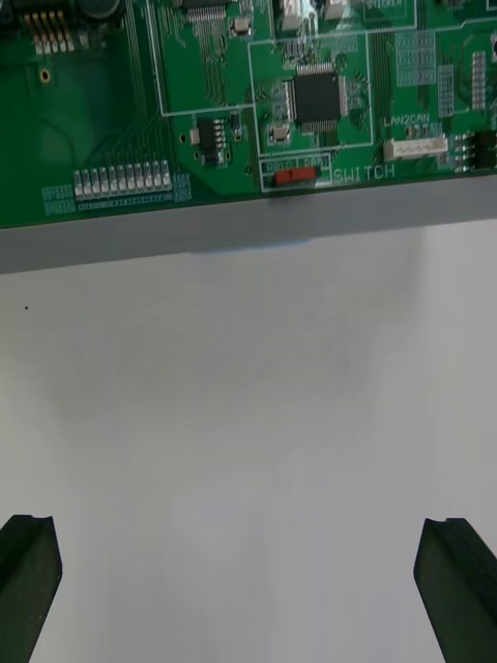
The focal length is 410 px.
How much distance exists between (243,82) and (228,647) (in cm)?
33.4

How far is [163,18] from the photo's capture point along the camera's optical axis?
8.5 centimetres

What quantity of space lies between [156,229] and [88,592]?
274 mm

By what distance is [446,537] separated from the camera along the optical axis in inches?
3.34

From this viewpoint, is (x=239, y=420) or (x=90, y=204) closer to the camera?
(x=90, y=204)

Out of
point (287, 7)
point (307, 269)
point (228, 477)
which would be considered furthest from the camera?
point (228, 477)

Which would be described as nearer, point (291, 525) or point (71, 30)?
point (71, 30)

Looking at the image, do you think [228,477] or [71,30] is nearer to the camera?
[71,30]

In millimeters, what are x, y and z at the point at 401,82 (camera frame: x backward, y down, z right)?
(-89, -55, 35)

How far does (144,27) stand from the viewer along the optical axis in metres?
0.085

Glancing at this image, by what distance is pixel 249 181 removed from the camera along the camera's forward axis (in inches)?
3.63

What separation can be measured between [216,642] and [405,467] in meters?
0.178

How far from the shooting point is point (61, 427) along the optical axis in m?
0.250

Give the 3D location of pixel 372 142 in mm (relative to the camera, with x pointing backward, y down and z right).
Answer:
(-91, -43, 29)

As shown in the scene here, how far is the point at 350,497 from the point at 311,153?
23.4cm

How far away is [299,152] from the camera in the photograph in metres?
0.091

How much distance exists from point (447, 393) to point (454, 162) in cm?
19.6

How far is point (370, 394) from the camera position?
9.92 inches

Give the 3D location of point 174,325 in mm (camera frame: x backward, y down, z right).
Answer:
(-241, -4, -40)

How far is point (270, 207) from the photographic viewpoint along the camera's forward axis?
9.4cm

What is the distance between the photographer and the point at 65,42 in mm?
85

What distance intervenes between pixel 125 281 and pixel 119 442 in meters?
0.100

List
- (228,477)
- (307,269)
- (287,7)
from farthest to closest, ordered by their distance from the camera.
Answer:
(228,477) > (307,269) > (287,7)
